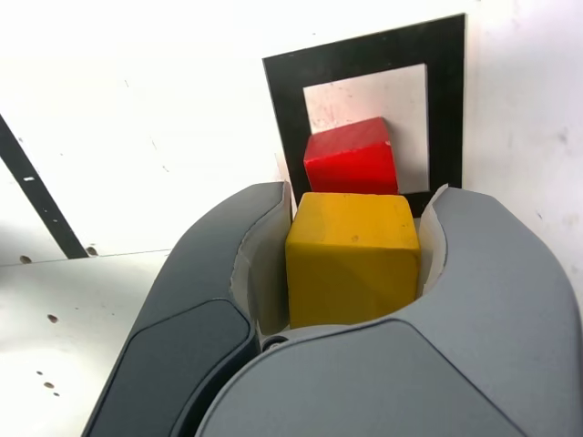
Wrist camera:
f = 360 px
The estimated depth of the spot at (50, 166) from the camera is 234 mm.
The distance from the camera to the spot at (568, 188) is 194 mm.
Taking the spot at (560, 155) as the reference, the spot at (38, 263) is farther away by 99 mm.
